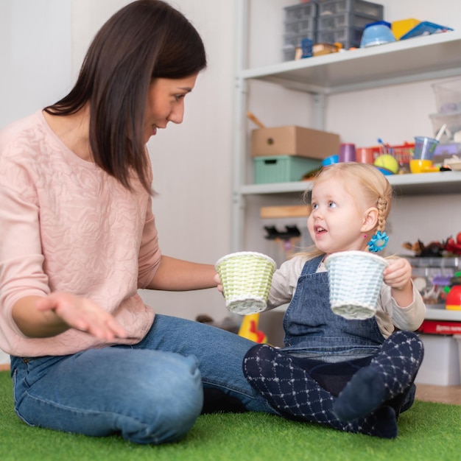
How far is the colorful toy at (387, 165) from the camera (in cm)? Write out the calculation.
Opposite edges: (373, 164), (398, 164)
Real span ≈ 7.5 cm
Span in the image = 398 - 373 = 25 px
Focal length ≈ 730 px
Distance from the camera = focal length * real span / span in the image = 730 * 7.5 / 25 = 219.0 cm
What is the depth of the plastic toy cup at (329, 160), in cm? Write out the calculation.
Opposite edges: (321, 163), (339, 157)
Real span ≈ 5.3 cm
Span in the image = sqrt((339 - 321)^2 + (163 - 157)^2) = 19 px
Distance from the camera = focal length * real span / span in the image = 730 * 5.3 / 19 = 203.6 cm
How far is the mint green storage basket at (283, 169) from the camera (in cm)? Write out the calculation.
Opposite edges: (254, 169), (321, 167)
Real span ≈ 23.2 cm
Span in the image = sqrt((321 - 254)^2 + (169 - 167)^2) = 67 px
Distance from the camera = focal length * real span / span in the image = 730 * 23.2 / 67 = 252.8 cm
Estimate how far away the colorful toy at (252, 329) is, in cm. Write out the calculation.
Opposite edges: (257, 313), (257, 343)
Real span ≈ 9.3 cm
Span in the image = 343 - 313 = 30 px
Distance from the camera = focal length * real span / span in the image = 730 * 9.3 / 30 = 226.3 cm
